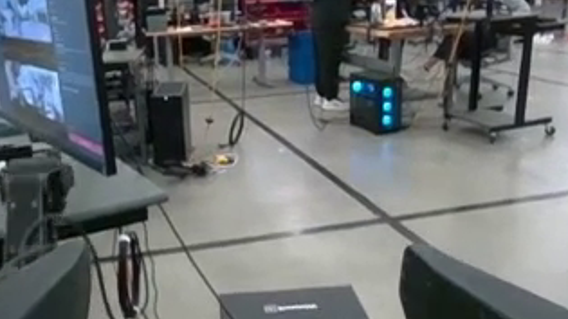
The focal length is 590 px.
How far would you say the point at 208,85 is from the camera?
6440 mm

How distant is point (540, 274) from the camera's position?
306.9cm

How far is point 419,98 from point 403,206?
87.23 inches

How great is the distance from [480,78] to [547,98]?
1049 millimetres

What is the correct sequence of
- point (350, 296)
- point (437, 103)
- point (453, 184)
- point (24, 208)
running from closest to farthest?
point (24, 208)
point (350, 296)
point (453, 184)
point (437, 103)

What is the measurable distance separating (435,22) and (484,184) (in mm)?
1750

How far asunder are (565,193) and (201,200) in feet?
7.665

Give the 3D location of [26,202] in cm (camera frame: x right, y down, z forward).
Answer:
(-27.4, 4.6, 58.8)

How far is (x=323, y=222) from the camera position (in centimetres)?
358.0

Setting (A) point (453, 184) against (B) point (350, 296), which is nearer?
(B) point (350, 296)

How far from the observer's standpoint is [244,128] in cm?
542.5

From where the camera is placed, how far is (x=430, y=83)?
5935mm

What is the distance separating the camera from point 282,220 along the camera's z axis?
141.63 inches

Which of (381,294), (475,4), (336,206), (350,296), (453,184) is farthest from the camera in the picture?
(475,4)

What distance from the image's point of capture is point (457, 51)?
17.574ft

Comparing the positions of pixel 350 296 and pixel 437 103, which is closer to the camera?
pixel 350 296

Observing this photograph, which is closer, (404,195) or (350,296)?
(350,296)

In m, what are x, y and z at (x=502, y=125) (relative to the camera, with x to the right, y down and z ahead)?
(1.769, -0.280, 5.160)

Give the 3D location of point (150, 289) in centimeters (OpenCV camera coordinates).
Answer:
(-65.9, 64.1, 281.0)

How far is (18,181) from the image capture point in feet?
1.957

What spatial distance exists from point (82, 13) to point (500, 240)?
2975 mm

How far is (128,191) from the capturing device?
124.8 centimetres

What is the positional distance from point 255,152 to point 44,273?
15.598 feet
